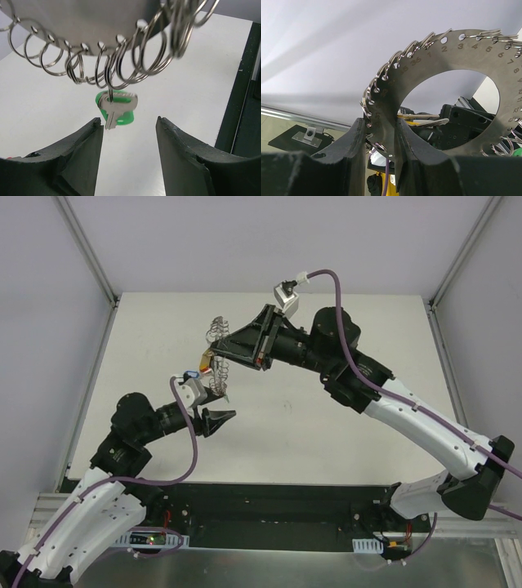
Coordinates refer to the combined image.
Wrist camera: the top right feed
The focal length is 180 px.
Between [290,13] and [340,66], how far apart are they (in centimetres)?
22.2

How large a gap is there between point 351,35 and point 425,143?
0.571 metres

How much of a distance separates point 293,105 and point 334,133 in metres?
0.215

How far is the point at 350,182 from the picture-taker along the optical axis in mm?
64

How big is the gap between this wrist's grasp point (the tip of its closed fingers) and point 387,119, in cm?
0.5

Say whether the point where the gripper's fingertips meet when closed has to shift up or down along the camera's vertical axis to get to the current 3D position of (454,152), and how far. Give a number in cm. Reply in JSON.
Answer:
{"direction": "down", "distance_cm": 3.7}

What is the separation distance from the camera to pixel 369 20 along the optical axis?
1.866 ft

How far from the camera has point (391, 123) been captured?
15.4 cm

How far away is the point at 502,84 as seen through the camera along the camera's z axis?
141mm

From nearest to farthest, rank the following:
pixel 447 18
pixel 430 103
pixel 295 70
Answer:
pixel 447 18
pixel 295 70
pixel 430 103

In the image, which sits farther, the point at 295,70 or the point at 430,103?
the point at 430,103

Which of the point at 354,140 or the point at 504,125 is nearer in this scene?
the point at 354,140

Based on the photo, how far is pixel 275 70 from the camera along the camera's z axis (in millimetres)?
631

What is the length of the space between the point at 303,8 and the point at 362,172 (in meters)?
0.594

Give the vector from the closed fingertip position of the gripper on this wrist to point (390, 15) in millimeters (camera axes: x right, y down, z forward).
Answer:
(5, -284, 417)

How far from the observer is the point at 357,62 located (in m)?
0.643

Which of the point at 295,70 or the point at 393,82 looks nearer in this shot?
the point at 393,82

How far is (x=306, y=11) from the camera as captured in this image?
1.753 feet

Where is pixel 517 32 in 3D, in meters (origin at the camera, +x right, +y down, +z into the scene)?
(0.431, -0.224, 0.626)

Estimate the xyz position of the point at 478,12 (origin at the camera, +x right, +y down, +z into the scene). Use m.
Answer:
(0.283, -0.279, 0.586)

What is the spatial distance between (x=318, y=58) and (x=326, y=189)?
64.5cm

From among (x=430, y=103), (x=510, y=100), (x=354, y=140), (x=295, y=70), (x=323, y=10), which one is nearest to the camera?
(x=354, y=140)

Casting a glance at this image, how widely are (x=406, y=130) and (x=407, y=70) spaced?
4.9cm

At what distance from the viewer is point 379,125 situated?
0.496 ft

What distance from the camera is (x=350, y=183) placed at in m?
0.063

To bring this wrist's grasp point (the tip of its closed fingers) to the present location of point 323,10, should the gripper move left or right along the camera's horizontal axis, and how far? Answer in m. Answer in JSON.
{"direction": "left", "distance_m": 0.205}

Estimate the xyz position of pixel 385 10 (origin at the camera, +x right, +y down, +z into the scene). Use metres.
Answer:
(-0.020, -0.276, 0.557)
